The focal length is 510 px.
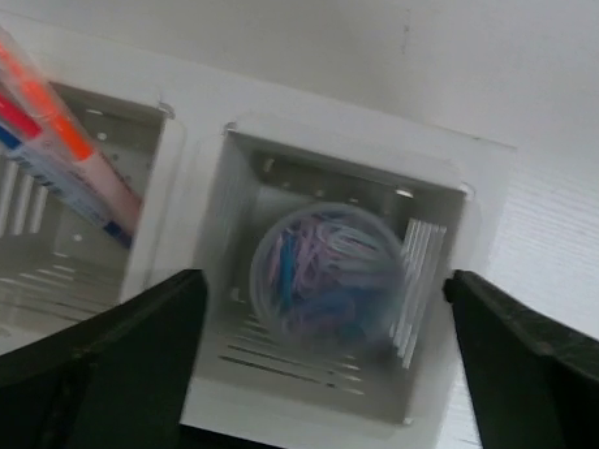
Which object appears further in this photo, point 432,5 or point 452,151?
point 432,5

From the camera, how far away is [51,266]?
245mm

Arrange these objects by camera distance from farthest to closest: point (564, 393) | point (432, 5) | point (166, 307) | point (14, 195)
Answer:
point (432, 5), point (14, 195), point (166, 307), point (564, 393)

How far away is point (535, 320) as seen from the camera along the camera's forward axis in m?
0.100

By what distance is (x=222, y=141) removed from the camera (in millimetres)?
153

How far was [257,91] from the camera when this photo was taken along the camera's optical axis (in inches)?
6.01

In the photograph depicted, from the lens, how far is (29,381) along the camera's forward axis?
74 mm

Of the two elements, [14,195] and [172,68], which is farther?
[14,195]

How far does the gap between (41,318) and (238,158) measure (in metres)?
0.081

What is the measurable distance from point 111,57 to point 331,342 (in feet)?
0.365

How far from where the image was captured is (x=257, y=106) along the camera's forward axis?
0.501ft

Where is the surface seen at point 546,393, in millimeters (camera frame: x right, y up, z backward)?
(40, -28, -80)

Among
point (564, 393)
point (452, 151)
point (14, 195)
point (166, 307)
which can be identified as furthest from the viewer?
point (14, 195)

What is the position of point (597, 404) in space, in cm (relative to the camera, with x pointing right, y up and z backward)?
(3.9, -2.4, -6.3)

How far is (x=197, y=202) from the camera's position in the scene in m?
0.153

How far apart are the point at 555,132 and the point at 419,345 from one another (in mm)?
180

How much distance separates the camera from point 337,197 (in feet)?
0.844

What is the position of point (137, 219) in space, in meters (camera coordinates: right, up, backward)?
(-0.063, 0.002, -0.205)

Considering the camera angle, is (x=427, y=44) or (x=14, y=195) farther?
(x=427, y=44)

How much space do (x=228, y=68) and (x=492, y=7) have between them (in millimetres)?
150

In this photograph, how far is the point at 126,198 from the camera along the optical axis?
0.641 ft

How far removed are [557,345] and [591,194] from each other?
224 millimetres

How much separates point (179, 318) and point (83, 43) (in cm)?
8.7
